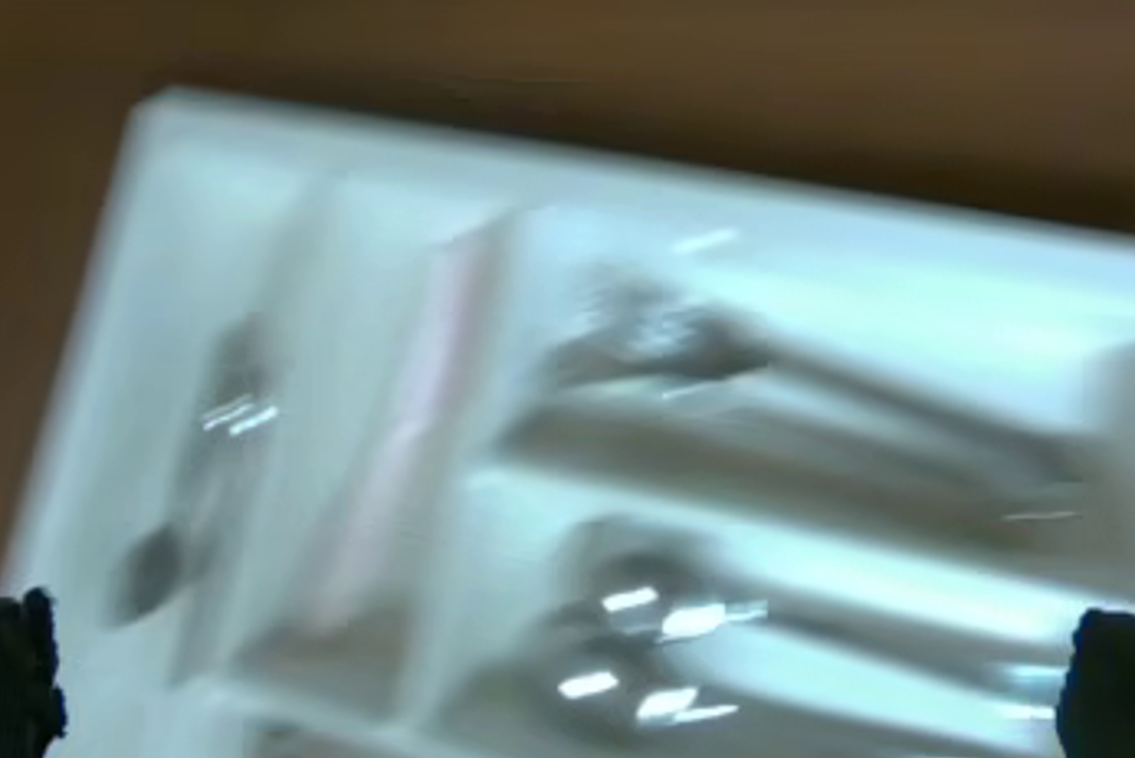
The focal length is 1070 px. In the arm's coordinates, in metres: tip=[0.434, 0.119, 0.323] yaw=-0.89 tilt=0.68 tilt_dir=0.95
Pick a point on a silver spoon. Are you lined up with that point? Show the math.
Silver spoon: at (618, 697)
Where the gripper would land if lowered straight down: (734, 549)
Error right in the image ≈ -0.045 m
Error up in the image ≈ -0.055 m
Image right, in the arm's axes = (cos(yaw), sin(yaw)) = (cos(-0.89), sin(-0.89)) = (0.629, -0.777)
Image up, in the arm's axes = (-sin(yaw), cos(yaw)) = (0.777, 0.629)
Move = error right × image right + error up × image up = -0.045 × (0.629, -0.777) + (-0.055) × (0.777, 0.629) = (-0.071, 0.000) m
Target = tip + move = (0.434, 0.119) + (-0.071, 0.000) = (0.363, 0.119) m
Distance to move = √((-0.071)² + 0.000²) = 0.071 m
Lined up (within 0.02 m)? 0.071 ≥ 0.02, so no
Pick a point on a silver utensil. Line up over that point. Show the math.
Silver utensil: at (168, 556)
Where the gripper would land if lowered straight down: (734, 549)
Error right in the image ≈ -0.242 m
Error up in the image ≈ -0.007 m
Image right, in the arm's axes = (cos(yaw), sin(yaw)) = (cos(-0.89), sin(-0.89)) = (0.629, -0.777)
Image up, in the arm's axes = (-sin(yaw), cos(yaw)) = (0.777, 0.629)
Move = error right × image right + error up × image up = -0.242 × (0.629, -0.777) + (-0.007) × (0.777, 0.629) = (-0.158, 0.184) m
Target = tip + move = (0.434, 0.119) + (-0.158, 0.184) = (0.276, 0.303) m
Distance to move = √((-0.158)² + 0.184²) = 0.243 m
Lined up before the move (within 0.02 m)? 0.243 ≥ 0.02, so no
